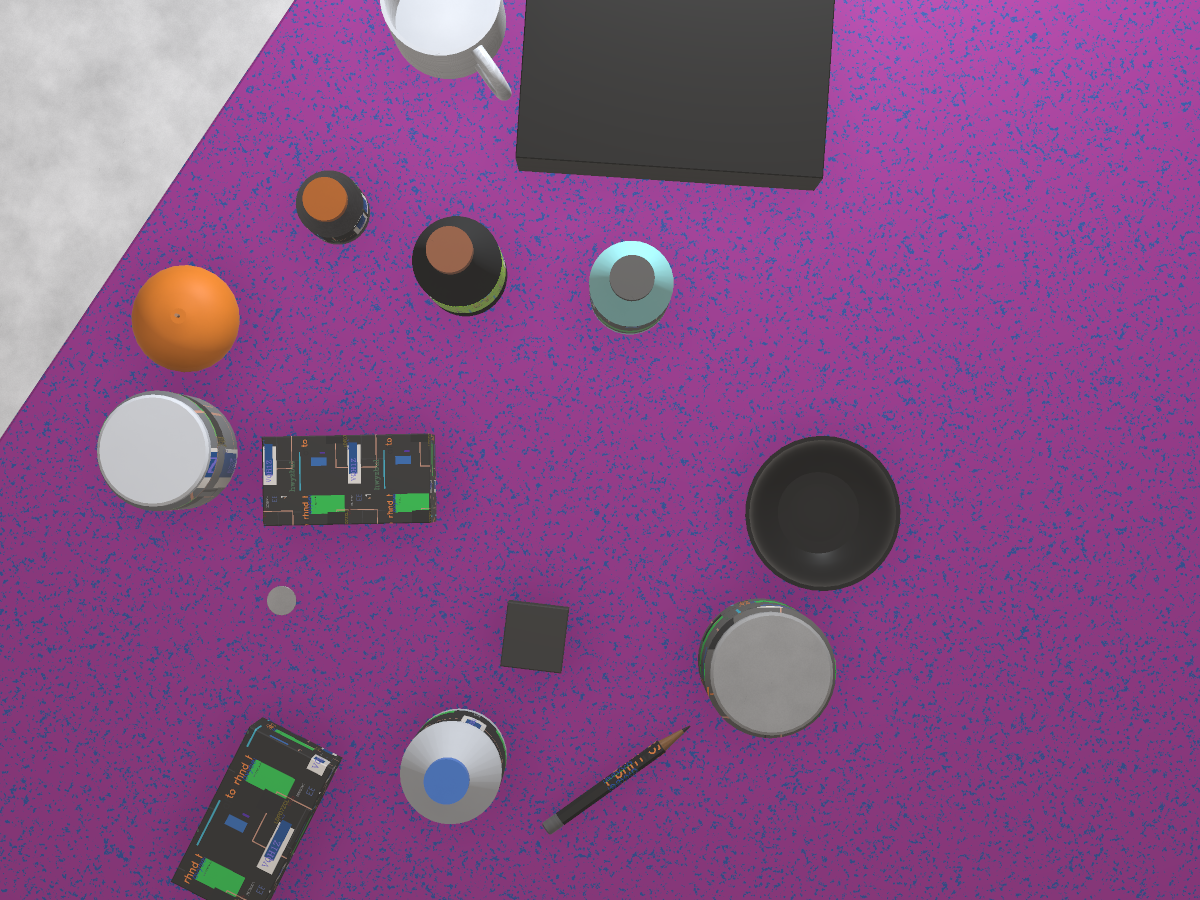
Distance of the jar at <766, 668> from the lens?
=> 6.3 feet
I'd like the distance from the camera to the bowl at <822, 513>.
=> 6.8 feet
Is the block at <534, 636> less than 10 feet out from the lens? Reply YES or NO.
=> YES
